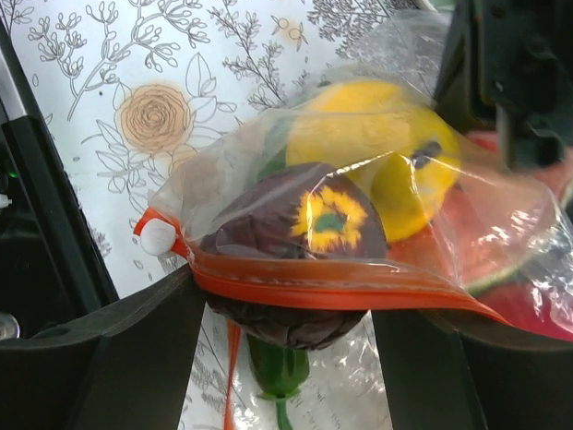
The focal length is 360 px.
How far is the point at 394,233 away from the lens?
0.14 metres

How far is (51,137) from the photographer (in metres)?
0.20

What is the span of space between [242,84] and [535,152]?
0.15 m

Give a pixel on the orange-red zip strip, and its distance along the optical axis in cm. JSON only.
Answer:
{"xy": [336, 285], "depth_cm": 9.6}

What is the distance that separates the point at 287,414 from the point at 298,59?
0.20 metres

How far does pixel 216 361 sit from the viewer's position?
0.19 m

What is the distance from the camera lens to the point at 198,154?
0.649ft

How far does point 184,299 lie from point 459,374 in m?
0.08

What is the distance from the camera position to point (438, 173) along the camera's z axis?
0.14m

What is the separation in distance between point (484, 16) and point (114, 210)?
0.598 ft

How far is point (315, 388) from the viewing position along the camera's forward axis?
0.19m

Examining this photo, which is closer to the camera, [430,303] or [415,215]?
[430,303]

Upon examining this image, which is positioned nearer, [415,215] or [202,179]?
[415,215]

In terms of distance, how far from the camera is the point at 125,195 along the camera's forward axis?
195 millimetres

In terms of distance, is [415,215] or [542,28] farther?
[415,215]

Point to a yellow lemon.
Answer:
[373, 142]

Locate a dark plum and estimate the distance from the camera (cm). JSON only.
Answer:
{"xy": [290, 224], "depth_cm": 11.2}

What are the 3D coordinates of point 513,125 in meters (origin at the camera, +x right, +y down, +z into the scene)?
(0.060, -0.024, 0.094)

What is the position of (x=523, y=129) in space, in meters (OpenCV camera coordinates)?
(0.061, -0.022, 0.093)

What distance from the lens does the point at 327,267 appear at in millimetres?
99
